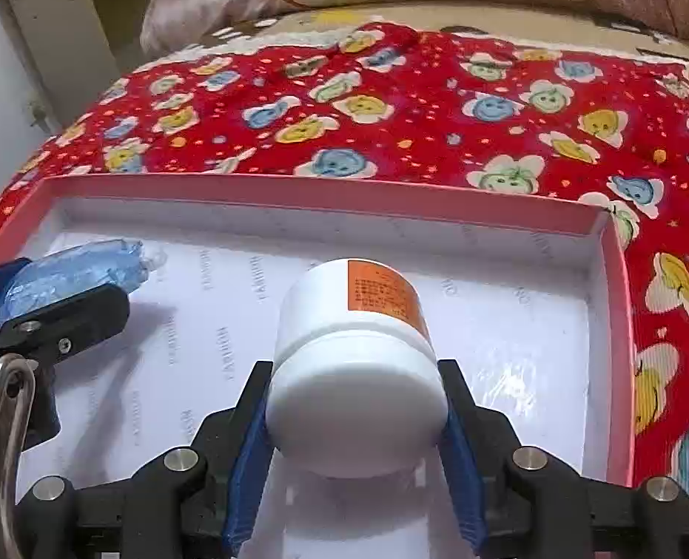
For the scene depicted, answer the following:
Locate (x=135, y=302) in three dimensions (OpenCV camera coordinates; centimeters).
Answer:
(-9.4, 1.1, 18.9)

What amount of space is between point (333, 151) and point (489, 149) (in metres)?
0.085

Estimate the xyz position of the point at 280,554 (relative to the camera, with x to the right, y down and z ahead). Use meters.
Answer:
(-0.020, 0.084, 0.119)

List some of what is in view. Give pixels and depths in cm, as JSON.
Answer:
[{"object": "orange label", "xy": [384, 292], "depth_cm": 11.0}]

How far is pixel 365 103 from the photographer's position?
11.28 inches

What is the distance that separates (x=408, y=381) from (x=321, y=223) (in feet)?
0.328

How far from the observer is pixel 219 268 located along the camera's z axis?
192mm

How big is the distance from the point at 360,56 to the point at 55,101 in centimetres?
134.6

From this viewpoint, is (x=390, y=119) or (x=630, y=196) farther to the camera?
(x=390, y=119)

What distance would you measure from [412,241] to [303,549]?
0.374 ft

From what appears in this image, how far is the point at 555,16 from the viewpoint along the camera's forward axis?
0.412 m

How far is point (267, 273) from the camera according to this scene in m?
0.185

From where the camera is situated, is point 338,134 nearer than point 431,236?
No

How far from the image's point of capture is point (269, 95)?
12.52 inches

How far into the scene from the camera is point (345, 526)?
0.399 ft

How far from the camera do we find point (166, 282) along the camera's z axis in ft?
0.631

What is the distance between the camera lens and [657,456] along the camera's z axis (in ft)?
0.364

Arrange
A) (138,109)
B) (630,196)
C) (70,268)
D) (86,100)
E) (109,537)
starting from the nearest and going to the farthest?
(109,537), (70,268), (630,196), (138,109), (86,100)
